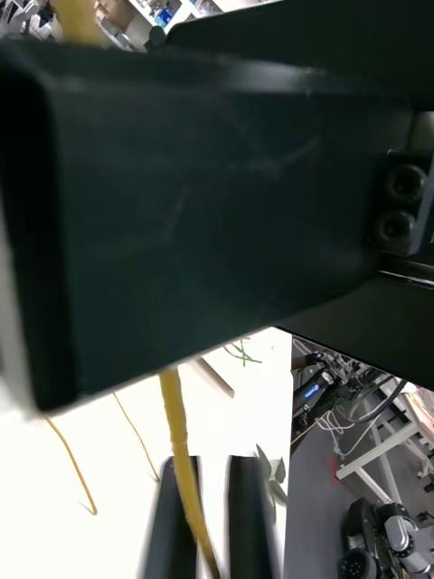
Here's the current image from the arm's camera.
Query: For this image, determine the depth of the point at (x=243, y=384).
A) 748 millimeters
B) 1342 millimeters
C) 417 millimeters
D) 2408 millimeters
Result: A)
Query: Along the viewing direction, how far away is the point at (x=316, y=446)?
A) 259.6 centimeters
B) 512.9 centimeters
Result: A)
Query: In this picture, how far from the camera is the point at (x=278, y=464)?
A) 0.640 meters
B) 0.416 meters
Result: A)
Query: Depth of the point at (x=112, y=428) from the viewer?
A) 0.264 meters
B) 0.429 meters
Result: B)
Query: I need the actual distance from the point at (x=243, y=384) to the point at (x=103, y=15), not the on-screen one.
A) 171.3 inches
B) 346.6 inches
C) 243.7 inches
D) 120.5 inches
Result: C)
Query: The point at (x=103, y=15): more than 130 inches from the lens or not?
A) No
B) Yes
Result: B)
